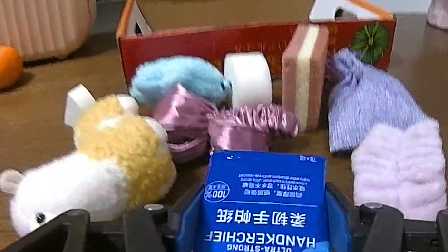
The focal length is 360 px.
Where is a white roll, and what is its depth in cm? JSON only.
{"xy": [248, 78], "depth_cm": 30.0}
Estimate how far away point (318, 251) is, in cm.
12.0
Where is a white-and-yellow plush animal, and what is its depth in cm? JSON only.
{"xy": [95, 166], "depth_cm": 18.5}
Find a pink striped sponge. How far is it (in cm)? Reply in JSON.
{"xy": [304, 75], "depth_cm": 29.0}
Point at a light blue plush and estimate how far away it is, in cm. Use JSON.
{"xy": [179, 78], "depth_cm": 27.7}
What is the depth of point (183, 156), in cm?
26.2
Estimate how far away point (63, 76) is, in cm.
42.0
